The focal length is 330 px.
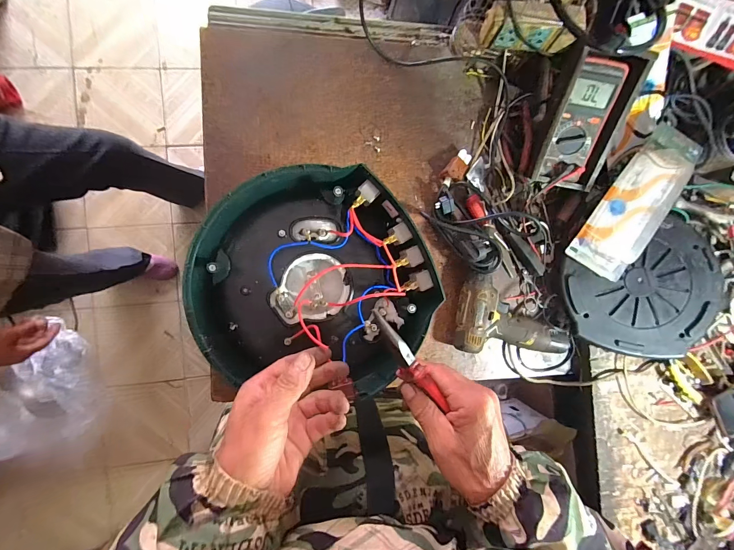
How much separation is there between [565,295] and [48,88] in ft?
5.411

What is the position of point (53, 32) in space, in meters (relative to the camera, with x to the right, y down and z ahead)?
(-1.059, -0.821, 1.109)

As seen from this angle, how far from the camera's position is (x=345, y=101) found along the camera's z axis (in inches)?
21.14

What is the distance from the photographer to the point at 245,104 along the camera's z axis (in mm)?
511

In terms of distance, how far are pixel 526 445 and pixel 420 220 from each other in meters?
0.981

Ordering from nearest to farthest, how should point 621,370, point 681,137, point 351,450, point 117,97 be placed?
point 351,450, point 681,137, point 621,370, point 117,97

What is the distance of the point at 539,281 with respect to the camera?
589 mm

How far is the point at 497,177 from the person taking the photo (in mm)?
585

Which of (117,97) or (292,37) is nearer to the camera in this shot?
(292,37)

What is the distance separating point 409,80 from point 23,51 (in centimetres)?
139.1

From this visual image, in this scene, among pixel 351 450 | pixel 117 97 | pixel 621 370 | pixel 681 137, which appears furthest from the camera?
pixel 117 97

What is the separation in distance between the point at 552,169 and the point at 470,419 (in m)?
0.467

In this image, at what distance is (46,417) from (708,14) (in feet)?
5.850

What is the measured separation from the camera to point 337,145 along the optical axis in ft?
1.770

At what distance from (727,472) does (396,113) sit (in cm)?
87.6

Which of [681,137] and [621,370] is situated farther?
[621,370]

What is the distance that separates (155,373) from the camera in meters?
1.156

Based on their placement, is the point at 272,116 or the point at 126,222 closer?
the point at 272,116

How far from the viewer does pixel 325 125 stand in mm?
536

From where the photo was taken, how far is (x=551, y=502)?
25.9 cm

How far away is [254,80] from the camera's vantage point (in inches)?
20.05

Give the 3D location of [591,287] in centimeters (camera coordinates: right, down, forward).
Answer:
(37.8, 2.2, 55.3)

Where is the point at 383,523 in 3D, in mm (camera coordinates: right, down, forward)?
(13, 206, 272)
